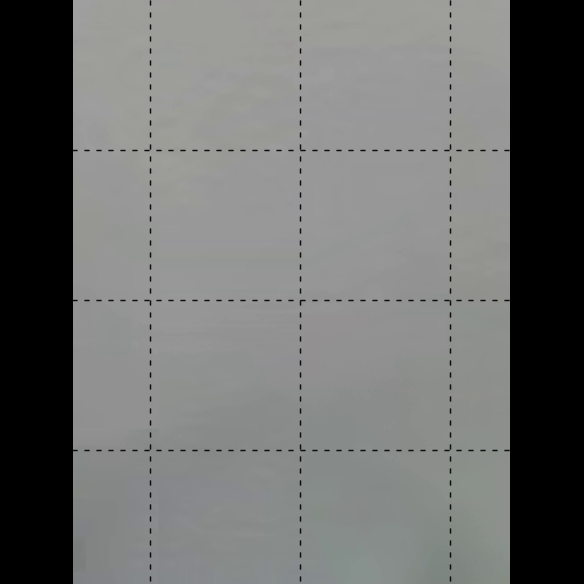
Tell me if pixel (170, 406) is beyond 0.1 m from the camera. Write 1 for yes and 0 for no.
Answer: 1
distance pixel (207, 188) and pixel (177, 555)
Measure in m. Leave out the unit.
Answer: 0.093
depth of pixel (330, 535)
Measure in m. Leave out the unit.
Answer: 0.234
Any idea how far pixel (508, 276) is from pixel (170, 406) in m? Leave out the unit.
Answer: 0.085
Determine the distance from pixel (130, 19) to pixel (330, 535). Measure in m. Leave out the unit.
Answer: 0.138
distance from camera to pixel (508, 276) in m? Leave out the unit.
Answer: 0.213
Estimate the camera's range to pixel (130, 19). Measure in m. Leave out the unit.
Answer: 0.166
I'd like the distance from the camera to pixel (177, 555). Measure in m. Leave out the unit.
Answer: 0.222
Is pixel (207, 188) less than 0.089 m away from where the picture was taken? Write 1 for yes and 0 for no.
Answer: 0
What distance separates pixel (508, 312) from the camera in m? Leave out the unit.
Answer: 0.218
